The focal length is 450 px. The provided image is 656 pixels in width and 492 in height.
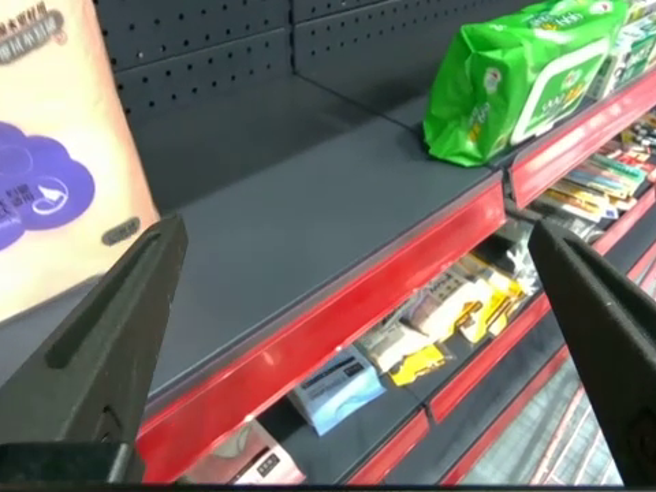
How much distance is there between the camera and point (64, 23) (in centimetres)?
21.4

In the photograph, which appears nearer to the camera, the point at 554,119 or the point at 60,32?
the point at 60,32

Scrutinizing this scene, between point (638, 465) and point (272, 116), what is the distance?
17.50 inches

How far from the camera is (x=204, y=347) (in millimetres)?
259

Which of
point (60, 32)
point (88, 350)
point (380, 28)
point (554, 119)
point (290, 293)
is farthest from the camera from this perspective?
point (380, 28)

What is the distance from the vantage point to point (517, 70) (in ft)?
1.079

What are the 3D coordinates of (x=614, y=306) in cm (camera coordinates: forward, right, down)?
(9.3, 6.0, 1.3)

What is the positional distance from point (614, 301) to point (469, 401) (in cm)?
105.6

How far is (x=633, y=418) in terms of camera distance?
0.084 metres

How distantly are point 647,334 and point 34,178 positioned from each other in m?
0.275

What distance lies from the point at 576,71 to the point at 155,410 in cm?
41.2

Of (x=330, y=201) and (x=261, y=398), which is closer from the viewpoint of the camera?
(x=261, y=398)

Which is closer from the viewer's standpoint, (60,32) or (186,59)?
(60,32)

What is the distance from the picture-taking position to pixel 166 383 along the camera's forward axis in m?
0.242

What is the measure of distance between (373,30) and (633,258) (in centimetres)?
106.6

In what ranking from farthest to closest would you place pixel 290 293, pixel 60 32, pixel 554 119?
pixel 554 119 → pixel 290 293 → pixel 60 32

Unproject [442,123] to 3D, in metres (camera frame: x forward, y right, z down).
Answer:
(0.393, 0.101, -0.108)

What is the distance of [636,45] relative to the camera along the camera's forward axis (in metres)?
0.480

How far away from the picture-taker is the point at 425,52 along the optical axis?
605mm

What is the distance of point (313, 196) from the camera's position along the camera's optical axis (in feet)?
1.199

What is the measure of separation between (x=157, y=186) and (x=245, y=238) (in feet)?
0.361

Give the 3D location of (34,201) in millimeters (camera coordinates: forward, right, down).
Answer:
(246, -163, -25)

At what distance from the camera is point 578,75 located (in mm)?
390
